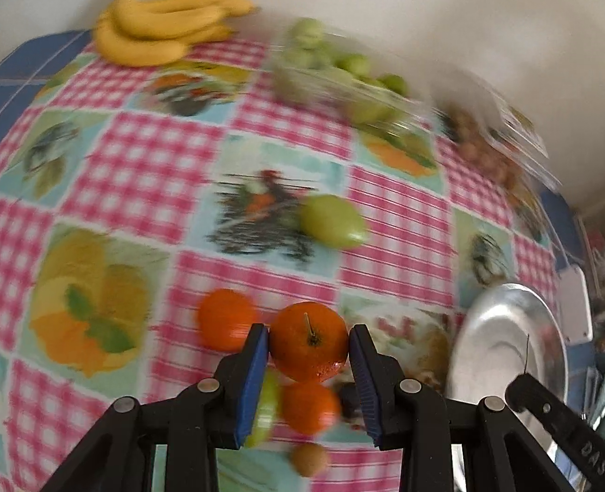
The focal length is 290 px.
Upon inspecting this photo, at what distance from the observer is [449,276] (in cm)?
25.8

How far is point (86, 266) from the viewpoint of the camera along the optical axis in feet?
0.570

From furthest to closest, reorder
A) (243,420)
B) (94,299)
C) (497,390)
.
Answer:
(497,390)
(94,299)
(243,420)

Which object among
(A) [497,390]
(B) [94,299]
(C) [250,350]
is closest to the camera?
(C) [250,350]

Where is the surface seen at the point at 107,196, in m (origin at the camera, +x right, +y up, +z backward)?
(-0.164, 0.043, -0.199)

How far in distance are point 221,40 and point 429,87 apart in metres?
0.316

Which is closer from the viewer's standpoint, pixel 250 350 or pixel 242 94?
pixel 250 350

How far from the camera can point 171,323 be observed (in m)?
0.179

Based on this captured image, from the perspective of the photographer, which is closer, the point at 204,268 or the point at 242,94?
the point at 204,268

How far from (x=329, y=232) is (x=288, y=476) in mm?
183

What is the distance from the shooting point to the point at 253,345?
9.5 cm

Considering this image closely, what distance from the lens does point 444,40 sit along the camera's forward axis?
29.4 cm

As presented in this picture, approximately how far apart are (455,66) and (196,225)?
0.417 m

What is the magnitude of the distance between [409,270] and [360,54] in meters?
0.282

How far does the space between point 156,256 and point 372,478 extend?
0.788 ft

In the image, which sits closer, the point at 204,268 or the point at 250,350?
the point at 250,350

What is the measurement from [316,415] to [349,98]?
27.8 centimetres

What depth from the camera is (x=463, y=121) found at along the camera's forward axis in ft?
1.181

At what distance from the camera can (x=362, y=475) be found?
165 millimetres

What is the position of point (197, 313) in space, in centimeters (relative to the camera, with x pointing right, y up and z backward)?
(-6.4, -4.1, -16.3)

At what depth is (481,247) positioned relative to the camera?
11.29 inches

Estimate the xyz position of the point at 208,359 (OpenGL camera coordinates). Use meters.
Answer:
(-0.064, -0.076, -0.177)

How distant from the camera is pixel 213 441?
0.060 meters
